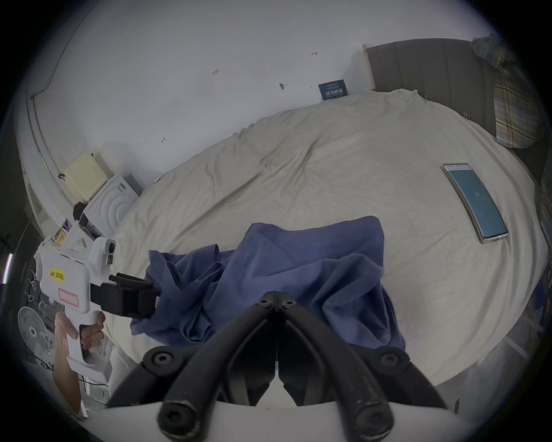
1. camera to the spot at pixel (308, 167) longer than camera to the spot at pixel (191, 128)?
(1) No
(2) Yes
1
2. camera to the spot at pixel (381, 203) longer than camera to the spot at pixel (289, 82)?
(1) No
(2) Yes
1
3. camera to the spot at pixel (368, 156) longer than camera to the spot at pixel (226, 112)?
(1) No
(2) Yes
1
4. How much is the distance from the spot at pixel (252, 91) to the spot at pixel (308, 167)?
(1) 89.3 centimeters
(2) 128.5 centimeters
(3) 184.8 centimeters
1
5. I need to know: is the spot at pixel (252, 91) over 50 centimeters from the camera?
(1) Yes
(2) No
1
